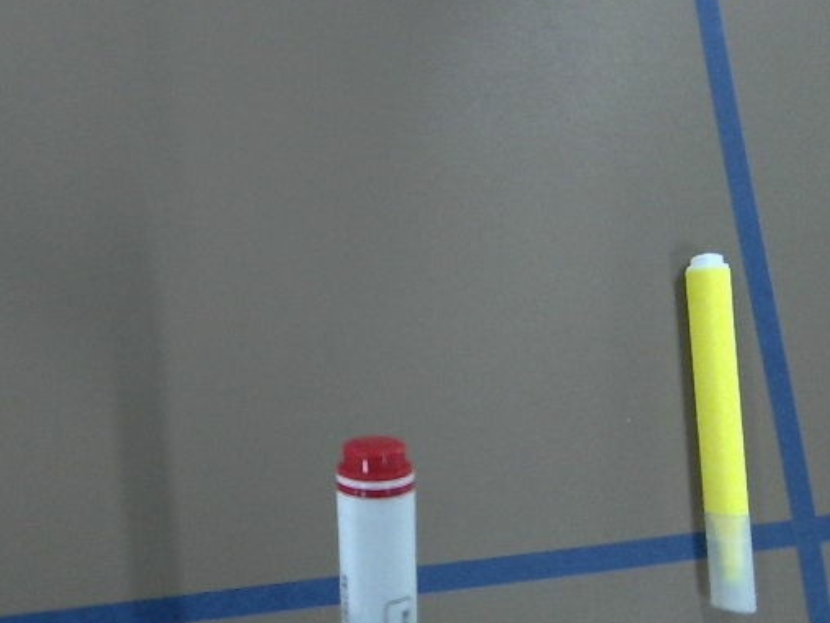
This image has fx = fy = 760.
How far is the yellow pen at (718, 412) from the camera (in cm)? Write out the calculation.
Real span ≈ 13.9 cm
Edge pixels: (706, 253), (734, 610)
Span in the image = √((734 - 706)² + (610 - 253)²) = 358 px
Depth = focal length × real span / span in the image = 760 × 13.9 / 358 = 29.5 cm
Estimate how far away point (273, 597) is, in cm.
27.8
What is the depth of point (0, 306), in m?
0.286
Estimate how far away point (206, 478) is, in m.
0.282
